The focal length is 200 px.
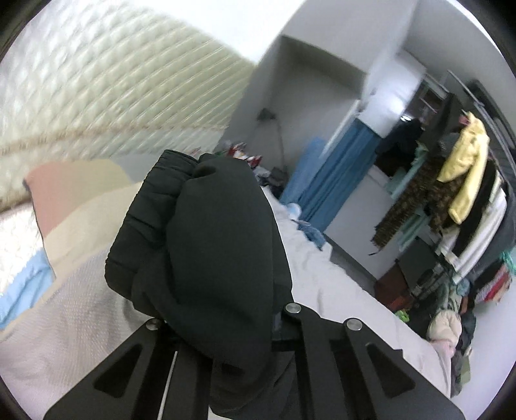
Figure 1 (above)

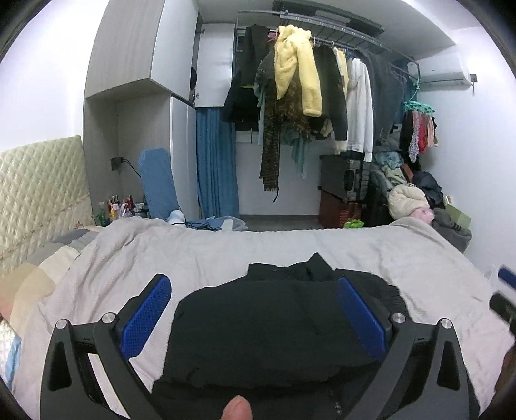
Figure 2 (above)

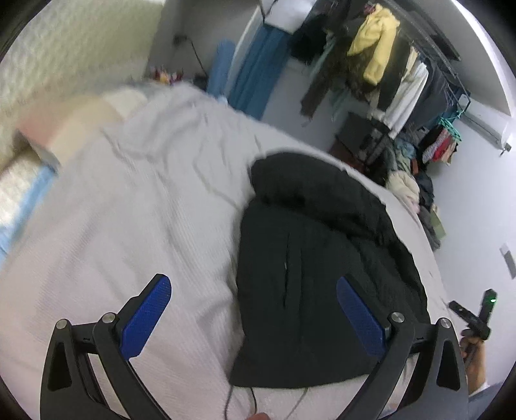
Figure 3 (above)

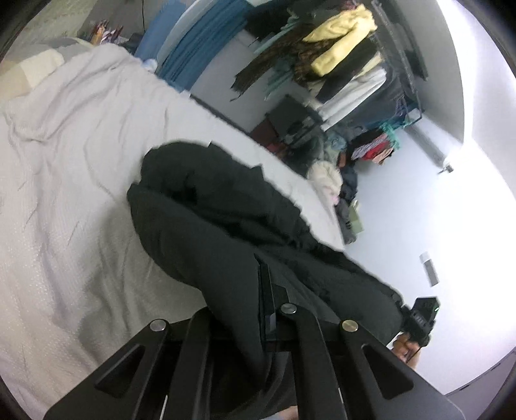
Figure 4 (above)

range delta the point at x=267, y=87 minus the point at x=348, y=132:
-40.5 centimeters
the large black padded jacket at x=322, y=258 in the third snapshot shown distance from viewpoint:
35.5 centimeters
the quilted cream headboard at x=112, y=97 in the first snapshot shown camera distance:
33.2 centimeters
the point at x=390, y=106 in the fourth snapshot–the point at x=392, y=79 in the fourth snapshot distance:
27.9 centimeters
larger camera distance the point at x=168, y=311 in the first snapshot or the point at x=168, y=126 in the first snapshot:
the point at x=168, y=126 in the first snapshot
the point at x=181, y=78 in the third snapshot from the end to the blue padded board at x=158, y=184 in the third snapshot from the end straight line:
85.9 centimeters
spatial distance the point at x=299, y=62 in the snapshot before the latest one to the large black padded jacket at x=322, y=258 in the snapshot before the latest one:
223.5 centimeters
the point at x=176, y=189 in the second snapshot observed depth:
133.2 centimeters
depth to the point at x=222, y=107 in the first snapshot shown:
73.6 centimeters
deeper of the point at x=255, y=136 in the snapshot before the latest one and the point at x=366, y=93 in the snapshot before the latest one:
the point at x=366, y=93 in the snapshot before the latest one
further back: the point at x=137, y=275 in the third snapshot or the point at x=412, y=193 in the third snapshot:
the point at x=412, y=193 in the third snapshot
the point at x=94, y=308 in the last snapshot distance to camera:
19.8 centimeters
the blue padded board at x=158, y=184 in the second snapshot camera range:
101.3 centimeters
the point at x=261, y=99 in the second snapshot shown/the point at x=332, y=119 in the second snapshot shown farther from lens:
the point at x=261, y=99 in the second snapshot shown
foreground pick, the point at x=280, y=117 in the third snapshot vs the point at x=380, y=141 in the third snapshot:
the point at x=380, y=141 in the third snapshot
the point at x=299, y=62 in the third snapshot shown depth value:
165.7 centimeters
